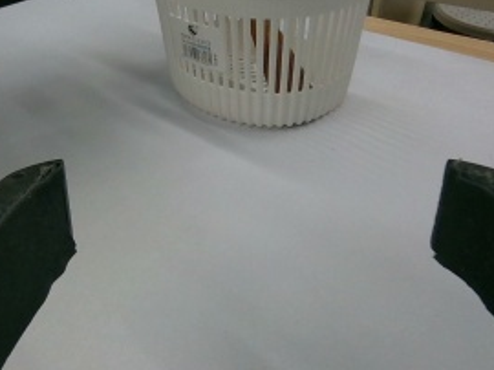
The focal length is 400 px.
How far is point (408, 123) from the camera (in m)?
0.285
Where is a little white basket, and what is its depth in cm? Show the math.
Location: (266, 77)
Endpoints: (166, 43), (362, 24)
Apparent span = √((362 - 166)² + (43 - 24)²) = 197 px
Real span ≈ 13.5 cm
Distance = focal length × real span / apparent span = 400 × 13.5 / 197 = 27.4 cm
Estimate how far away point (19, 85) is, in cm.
36.0
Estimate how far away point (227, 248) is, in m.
0.207
